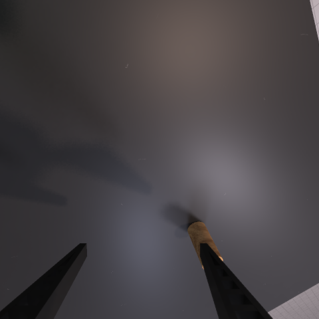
(1) What lateral offset separates the cylinder from the gripper's fingertips, in inches?
Solution: right by 2.0 inches
(2) From the tips of the fingers, how far forward along the approach axis is the cylinder, in inches?
Solution: 2.7 inches
